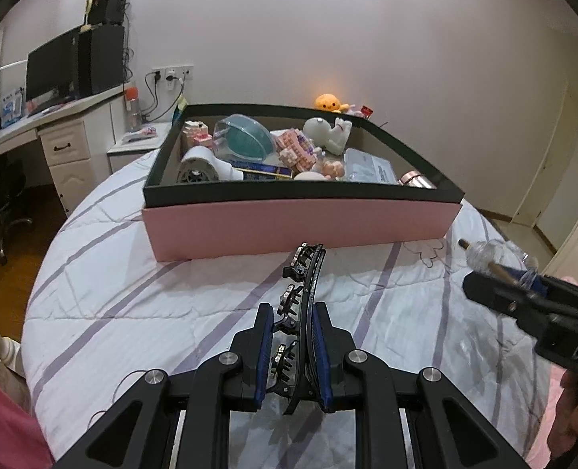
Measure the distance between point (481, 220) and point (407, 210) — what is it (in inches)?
8.58

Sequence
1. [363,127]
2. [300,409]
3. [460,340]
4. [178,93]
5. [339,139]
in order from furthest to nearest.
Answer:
[178,93]
[363,127]
[339,139]
[460,340]
[300,409]

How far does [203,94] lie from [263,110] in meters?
1.122

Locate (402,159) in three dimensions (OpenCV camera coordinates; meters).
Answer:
(0.147, -0.100, 0.286)

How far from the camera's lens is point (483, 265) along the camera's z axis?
0.117 m

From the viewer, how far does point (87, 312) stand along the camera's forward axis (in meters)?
0.110

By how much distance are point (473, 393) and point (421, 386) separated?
0.108 meters

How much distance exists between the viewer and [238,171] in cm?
19.8

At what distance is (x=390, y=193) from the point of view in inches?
6.81

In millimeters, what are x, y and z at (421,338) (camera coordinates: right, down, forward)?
(89, 68, 137)

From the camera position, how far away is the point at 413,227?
20.6 centimetres

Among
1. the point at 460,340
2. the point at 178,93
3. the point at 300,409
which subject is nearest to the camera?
the point at 300,409

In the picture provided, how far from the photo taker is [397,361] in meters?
0.123

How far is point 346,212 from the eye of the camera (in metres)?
0.173

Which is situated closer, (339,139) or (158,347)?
(158,347)

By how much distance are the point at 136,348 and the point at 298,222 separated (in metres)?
0.129

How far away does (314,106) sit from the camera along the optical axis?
1.296 metres

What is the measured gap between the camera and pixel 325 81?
47.07 inches

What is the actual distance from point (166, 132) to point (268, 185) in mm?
1212

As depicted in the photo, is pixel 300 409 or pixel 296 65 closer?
pixel 300 409

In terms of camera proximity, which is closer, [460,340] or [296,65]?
[460,340]

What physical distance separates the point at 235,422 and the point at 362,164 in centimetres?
25.1

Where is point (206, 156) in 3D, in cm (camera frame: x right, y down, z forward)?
(-6.1, -5.8, 16.8)
